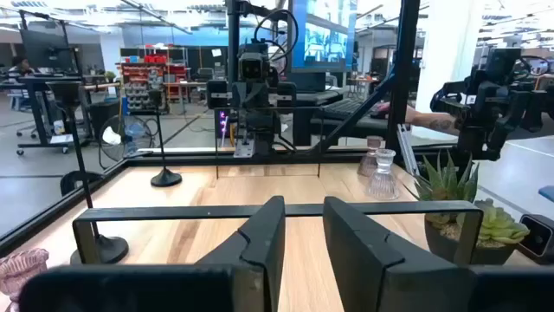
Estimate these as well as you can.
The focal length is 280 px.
Operator: More than 5 meters between the camera and the surface at (366,31)?
Robot: no
Operator: Could you estimate how far the surface at (95,61) is from the camera? Report lengths in m. Just the number.
Robot: 3.49
Operator: Is it the surface at (342,30) or the surface at (96,118) that's farther from the camera?
Robot: surface at (96,118)
Operator: The surface at (132,74) is how far from the camera? Report lengths in m. Just the number.
Robot: 3.04
Operator: Is the gap between the camera and the surface at (348,282) smaller than 0.06 meters?
Robot: no
Operator: dist the surface at (203,165) to the surface at (342,30)? Report lengths in m. Just the number.
Robot: 0.78
Operator: Please verify whether the lens is less than 1 meter from the surface at (203,165).
Robot: yes
